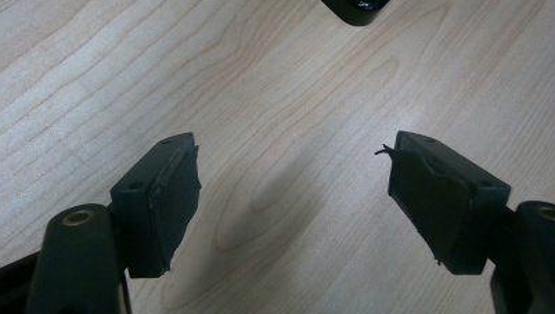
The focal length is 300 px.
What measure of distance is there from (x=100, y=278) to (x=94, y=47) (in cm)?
11.3

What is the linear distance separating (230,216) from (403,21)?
0.135 metres

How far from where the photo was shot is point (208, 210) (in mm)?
126

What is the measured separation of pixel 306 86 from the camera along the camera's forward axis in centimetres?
14.4

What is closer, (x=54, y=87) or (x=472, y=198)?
(x=472, y=198)

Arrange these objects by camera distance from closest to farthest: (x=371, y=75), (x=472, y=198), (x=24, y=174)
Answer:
(x=472, y=198), (x=24, y=174), (x=371, y=75)

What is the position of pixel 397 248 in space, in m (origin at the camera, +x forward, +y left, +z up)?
(0.139, -0.056, -0.042)

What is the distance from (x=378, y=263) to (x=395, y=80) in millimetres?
90

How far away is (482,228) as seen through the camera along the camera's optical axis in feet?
0.228

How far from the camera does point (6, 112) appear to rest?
0.118m

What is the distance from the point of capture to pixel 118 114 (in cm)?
12.6

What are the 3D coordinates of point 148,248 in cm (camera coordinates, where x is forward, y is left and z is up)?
(7.1, 3.1, -2.2)

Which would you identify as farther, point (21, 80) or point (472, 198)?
point (21, 80)

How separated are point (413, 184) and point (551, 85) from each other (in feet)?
0.495

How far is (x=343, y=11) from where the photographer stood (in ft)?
0.490

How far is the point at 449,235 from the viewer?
7.4 centimetres

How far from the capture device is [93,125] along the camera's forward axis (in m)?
0.123

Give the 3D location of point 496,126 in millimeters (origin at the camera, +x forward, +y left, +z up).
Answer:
(161, -117, 16)

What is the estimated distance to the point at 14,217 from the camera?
113 mm

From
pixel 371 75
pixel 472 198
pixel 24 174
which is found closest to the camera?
pixel 472 198

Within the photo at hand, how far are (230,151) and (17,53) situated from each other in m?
0.096

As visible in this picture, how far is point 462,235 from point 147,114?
4.76 inches

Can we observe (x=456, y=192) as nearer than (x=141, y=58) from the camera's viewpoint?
Yes
